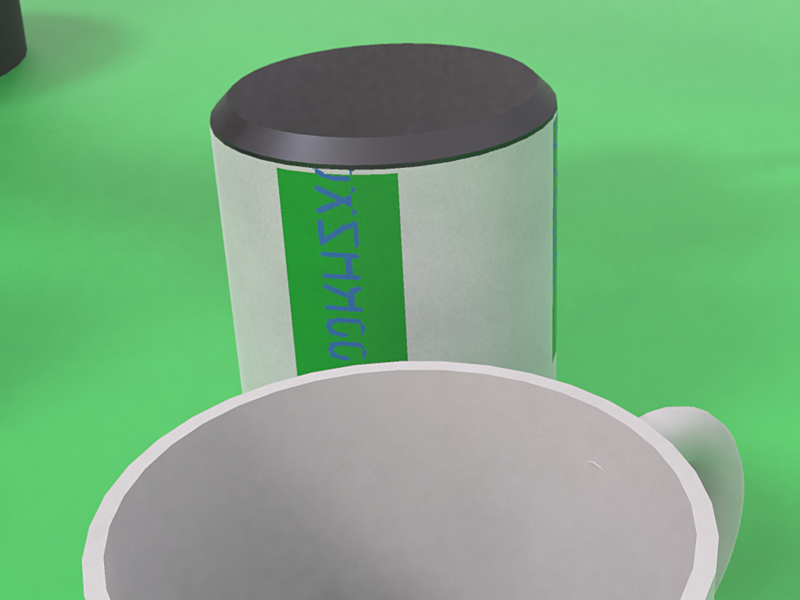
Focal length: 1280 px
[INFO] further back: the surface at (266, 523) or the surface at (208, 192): The surface at (208, 192).
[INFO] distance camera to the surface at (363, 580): 9.6 inches.
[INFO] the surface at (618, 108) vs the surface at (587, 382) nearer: The surface at (587, 382).
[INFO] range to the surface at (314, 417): 8.9 inches.
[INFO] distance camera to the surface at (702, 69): 25.1 inches.
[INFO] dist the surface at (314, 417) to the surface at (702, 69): 18.3 inches.
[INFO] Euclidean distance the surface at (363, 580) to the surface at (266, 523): 1.0 inches.
